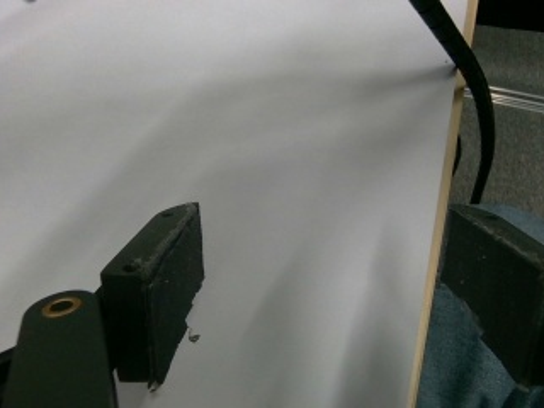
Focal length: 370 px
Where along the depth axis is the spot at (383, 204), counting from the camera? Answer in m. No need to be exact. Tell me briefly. Along the camera's viewing axis, the spot at (383, 204) is 0.16 meters out.
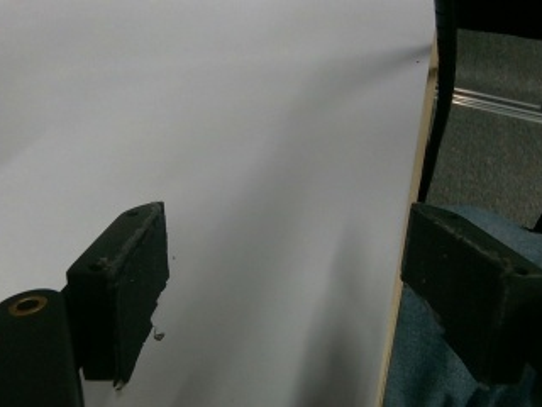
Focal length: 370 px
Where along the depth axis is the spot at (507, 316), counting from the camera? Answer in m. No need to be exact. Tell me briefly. Along the camera's viewing axis, the spot at (507, 316) is 0.07 meters out.
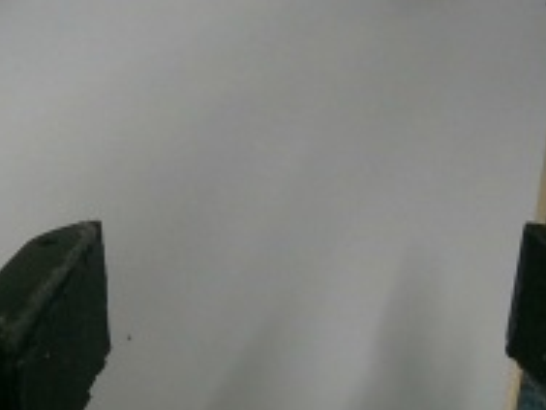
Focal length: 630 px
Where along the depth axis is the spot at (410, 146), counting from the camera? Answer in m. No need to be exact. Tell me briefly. Along the camera's viewing axis, the spot at (410, 146) is 0.18 meters out.
